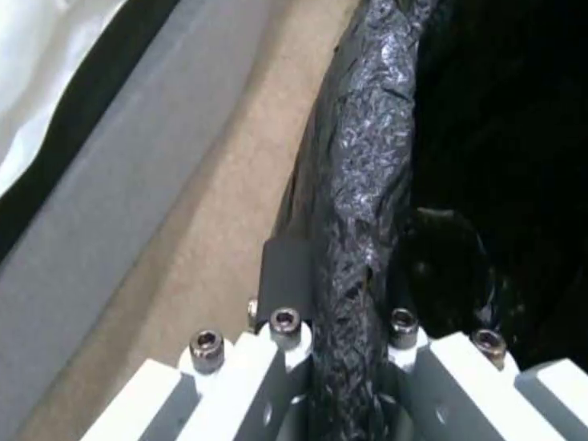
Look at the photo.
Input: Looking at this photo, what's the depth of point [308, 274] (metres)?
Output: About 0.108 meters.
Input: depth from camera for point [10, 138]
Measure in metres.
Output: About 0.270 meters.
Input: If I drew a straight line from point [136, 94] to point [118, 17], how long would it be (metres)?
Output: About 0.074 meters.
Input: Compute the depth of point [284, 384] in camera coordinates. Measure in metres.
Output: About 0.093 meters.
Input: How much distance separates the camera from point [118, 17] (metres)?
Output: About 0.403 meters.
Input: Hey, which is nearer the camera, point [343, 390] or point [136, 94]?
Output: Point [343, 390].
